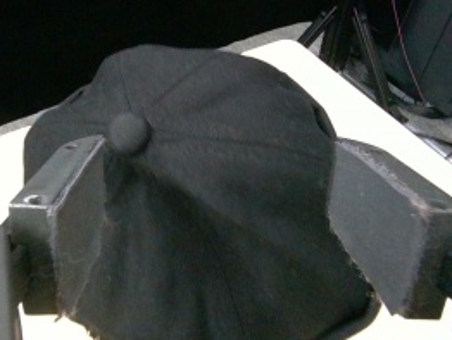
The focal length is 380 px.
> How wide do my fingers need to spread to hold the top button?
About 1.5 cm
> From this vantage point, how far off is the top button?
About 13.9 cm
